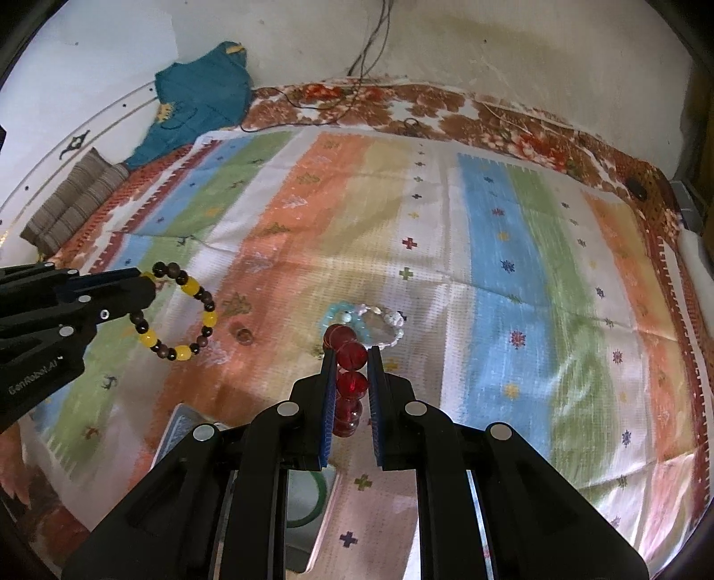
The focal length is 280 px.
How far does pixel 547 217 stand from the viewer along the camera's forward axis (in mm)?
405

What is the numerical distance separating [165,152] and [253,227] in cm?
58.1

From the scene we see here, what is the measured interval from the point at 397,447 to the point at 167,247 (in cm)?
45.2

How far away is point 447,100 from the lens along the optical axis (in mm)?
635

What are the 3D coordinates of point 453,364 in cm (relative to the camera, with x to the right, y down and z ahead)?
(9.8, 7.3, 25.8)

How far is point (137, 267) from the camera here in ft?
1.145

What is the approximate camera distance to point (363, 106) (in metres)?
0.658

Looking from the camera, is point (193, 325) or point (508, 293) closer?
point (193, 325)

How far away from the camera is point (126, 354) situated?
256 millimetres

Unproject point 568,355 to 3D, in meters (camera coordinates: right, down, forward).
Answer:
(0.256, 0.077, 0.252)

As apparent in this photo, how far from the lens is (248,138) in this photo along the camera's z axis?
599 mm

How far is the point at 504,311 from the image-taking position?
0.288m

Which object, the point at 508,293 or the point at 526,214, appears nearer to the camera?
the point at 508,293

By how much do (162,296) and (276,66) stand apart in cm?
93.5

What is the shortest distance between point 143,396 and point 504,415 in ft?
1.277

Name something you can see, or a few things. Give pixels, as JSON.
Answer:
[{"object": "small ring", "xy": [244, 335]}, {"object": "red bead bracelet", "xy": [350, 383]}]

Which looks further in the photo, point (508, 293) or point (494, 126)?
point (494, 126)

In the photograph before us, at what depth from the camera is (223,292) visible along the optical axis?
0.320 m
